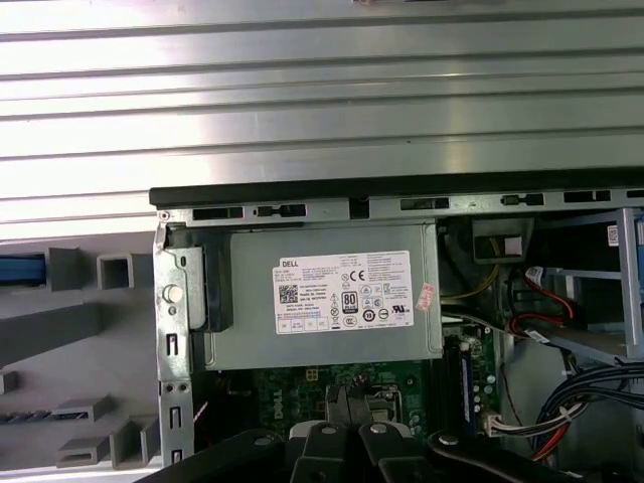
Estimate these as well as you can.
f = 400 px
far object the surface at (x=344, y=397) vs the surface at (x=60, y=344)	The surface at (x=60, y=344)
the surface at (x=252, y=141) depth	381 mm
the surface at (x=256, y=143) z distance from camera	381 mm
